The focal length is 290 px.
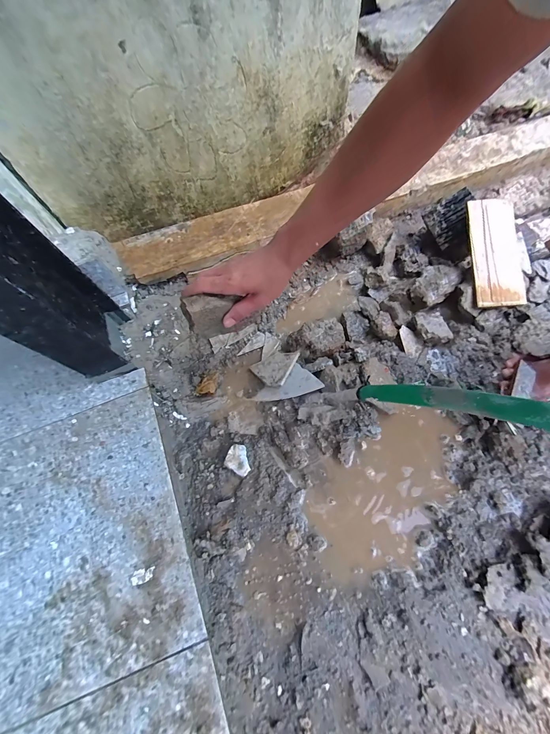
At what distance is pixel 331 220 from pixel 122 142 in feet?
1.61

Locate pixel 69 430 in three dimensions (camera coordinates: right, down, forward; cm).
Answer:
(-37.4, 11.6, 53.6)

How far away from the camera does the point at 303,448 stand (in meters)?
0.56

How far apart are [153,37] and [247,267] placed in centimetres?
42.0

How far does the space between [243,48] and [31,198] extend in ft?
1.60

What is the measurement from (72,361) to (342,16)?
2.601ft

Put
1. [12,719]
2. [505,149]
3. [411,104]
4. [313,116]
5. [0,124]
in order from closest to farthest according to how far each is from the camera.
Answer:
[411,104], [12,719], [0,124], [313,116], [505,149]

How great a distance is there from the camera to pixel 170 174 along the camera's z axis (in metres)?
0.66

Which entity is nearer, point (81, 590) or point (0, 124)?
point (81, 590)

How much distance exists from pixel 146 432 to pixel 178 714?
0.38 meters

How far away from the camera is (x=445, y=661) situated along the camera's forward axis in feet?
1.37

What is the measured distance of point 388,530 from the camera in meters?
0.50

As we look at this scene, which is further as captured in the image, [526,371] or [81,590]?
[526,371]

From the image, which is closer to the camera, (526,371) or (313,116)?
(526,371)

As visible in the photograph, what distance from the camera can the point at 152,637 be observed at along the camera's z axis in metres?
0.41

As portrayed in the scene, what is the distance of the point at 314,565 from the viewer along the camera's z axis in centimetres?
48.6

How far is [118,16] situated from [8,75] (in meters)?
0.19

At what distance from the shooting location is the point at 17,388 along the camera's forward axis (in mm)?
575

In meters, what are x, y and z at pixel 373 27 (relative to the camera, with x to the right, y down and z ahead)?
(0.310, -1.064, 0.924)

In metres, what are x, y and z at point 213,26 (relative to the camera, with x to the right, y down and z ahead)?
(-0.103, -0.570, 0.494)

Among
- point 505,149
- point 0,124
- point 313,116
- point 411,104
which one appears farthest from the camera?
point 505,149

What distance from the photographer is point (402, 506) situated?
1.663 ft

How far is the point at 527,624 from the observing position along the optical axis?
423mm
